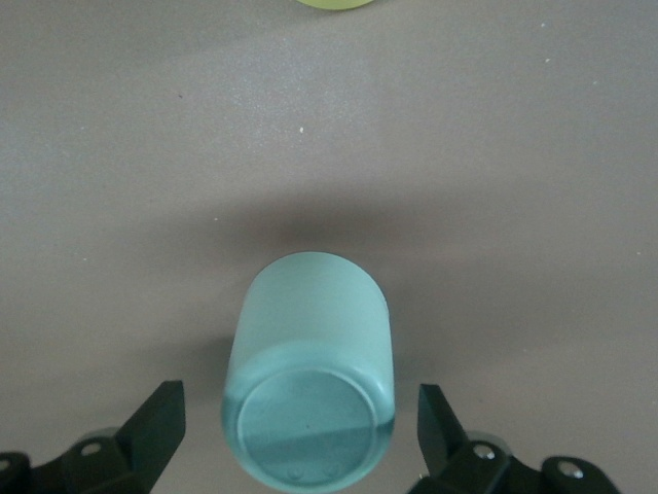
Query: i need the depth for the spot at (294, 256)
A. 192 millimeters
B. 355 millimeters
Result: A.
Query: From where this photo was taken, how far away is the spot at (361, 457)?
A. 77 millimeters
B. 127 millimeters
Result: B.
Query: How far does the camera sit from the spot at (535, 454)?
A. 105 millimeters
B. 220 millimeters
Result: B.
Query: Looking at this photo, what's the depth of the spot at (209, 401)?
A. 211 millimeters
B. 304 millimeters
Result: A.
